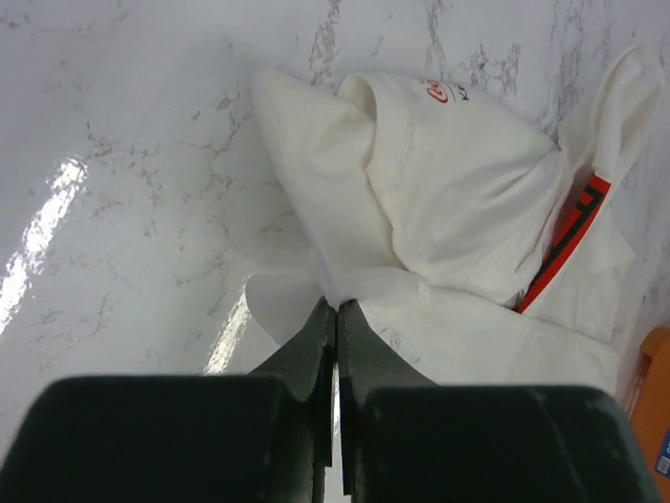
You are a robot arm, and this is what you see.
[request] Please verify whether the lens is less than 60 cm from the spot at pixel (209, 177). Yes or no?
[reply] Yes.
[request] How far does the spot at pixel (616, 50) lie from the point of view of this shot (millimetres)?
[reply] Approximately 470 mm.
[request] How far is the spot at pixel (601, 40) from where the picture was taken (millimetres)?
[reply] It's 455 mm away.
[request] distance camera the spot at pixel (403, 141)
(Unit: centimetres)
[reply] The depth is 31.7 cm.
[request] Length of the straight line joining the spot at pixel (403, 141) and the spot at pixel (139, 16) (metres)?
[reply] They're about 0.195 m apart.
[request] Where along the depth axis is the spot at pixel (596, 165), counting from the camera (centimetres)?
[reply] That's 38.4 cm.
